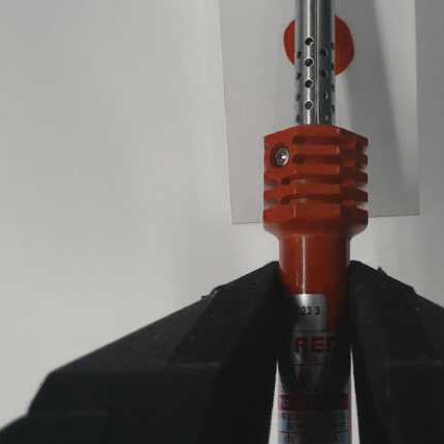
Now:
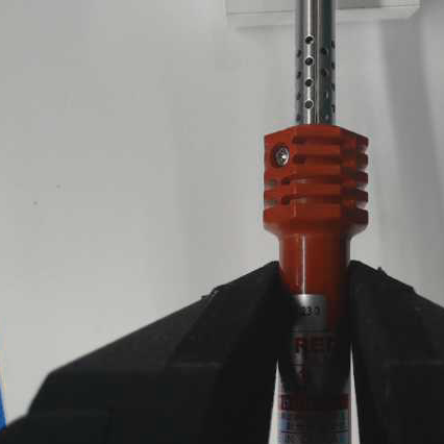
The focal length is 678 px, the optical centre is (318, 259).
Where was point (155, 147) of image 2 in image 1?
hidden
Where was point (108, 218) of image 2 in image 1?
hidden
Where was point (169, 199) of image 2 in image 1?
hidden
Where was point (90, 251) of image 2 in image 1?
hidden
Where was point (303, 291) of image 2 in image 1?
moved
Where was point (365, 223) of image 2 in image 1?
on the gripper
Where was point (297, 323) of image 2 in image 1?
moved
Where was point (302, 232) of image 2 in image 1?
moved
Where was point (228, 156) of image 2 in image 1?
hidden
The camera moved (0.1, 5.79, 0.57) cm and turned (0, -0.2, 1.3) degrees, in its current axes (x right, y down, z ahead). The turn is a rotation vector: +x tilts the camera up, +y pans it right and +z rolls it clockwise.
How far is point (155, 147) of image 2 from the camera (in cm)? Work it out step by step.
Match in image 1: hidden, so can't triangulate
Depth by eye ≈ 20.9 cm
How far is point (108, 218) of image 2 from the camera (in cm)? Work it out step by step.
Match in image 1: hidden, so can't triangulate
Depth by eye ≈ 21.0 cm
